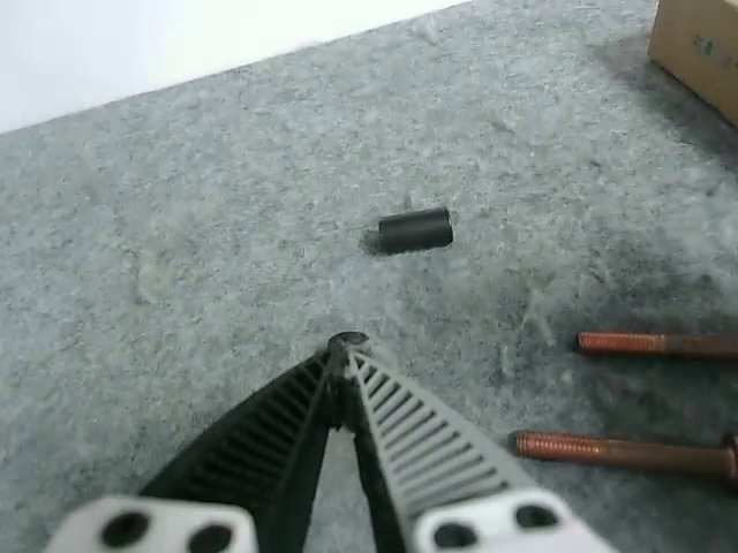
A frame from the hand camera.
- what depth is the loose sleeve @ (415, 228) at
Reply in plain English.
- Relative to the camera, the loose sleeve @ (415, 228) sits at a depth of 24.5 centimeters.
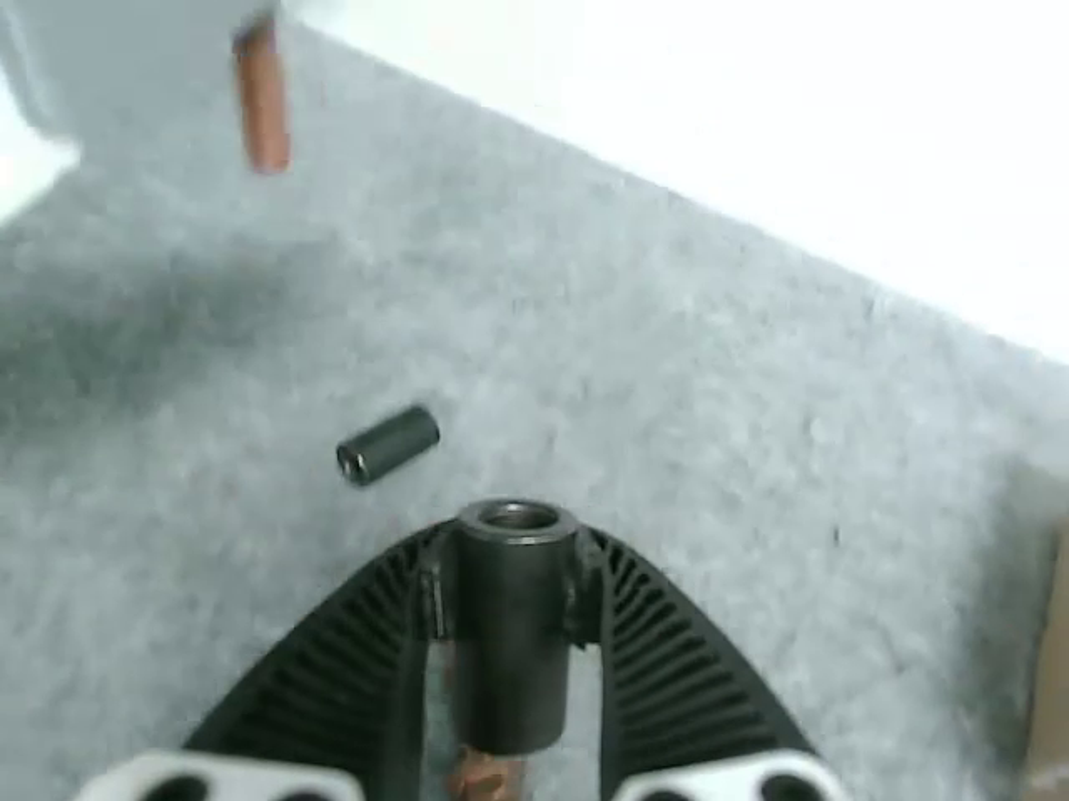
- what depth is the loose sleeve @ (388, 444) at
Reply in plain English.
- Relative to the camera, the loose sleeve @ (388, 444) sits at a depth of 26.2 centimeters.
